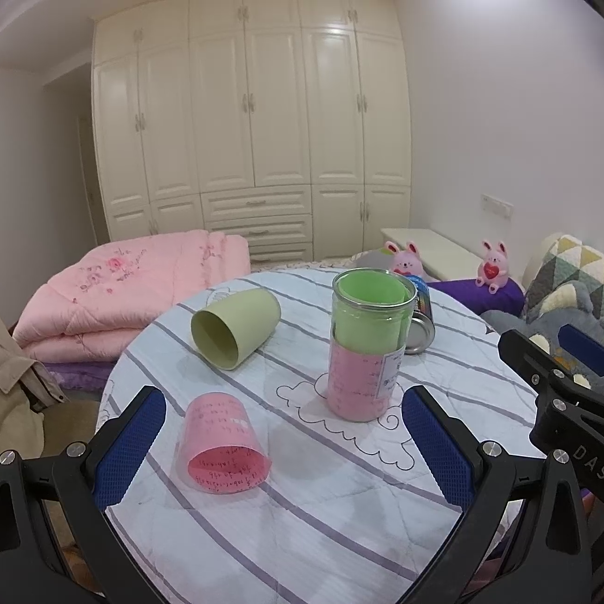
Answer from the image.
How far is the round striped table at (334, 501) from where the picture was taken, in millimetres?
roughly 183 mm
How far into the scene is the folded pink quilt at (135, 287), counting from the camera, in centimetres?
roughly 92.1 cm
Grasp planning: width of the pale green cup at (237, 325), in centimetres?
roughly 7.6 cm
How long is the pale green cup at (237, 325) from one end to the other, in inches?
roughly 4.8 in
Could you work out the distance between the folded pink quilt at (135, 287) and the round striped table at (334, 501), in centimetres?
roughly 95.2 cm
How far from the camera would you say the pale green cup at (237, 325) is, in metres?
roughly 0.311 m
